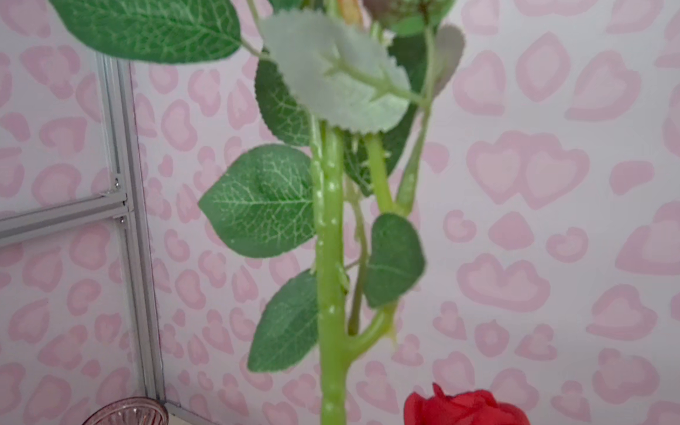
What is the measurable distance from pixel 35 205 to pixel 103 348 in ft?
0.882

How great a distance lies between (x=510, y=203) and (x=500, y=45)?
0.161 m

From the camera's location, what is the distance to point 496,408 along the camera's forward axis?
0.181 m

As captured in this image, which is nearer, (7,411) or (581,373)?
(581,373)

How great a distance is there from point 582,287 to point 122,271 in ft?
2.332

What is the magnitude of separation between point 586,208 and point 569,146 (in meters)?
0.065

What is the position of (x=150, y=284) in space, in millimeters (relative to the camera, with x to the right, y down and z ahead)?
(-354, 127, 716)

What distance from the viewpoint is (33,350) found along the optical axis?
57.4cm

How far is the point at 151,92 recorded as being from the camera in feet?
2.059

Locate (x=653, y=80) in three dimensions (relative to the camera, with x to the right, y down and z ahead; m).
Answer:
(0.298, -0.116, 0.389)

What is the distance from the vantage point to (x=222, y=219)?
0.099 metres

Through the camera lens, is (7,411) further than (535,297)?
Yes

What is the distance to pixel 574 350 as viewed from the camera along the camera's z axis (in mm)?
457

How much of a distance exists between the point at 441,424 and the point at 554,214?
1.108ft

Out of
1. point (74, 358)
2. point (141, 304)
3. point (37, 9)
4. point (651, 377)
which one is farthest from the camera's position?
point (141, 304)

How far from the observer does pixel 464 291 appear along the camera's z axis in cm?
49.6

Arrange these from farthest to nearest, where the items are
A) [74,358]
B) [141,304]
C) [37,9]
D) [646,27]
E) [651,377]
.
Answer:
1. [141,304]
2. [74,358]
3. [37,9]
4. [651,377]
5. [646,27]

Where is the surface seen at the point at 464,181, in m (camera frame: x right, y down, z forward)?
(0.148, -0.032, 0.474)

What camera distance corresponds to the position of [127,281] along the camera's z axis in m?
0.702

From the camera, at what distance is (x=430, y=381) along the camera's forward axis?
21.13 inches

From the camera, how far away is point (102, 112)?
0.626 meters

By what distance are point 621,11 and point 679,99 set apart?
9.5cm

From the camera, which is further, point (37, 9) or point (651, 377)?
point (37, 9)
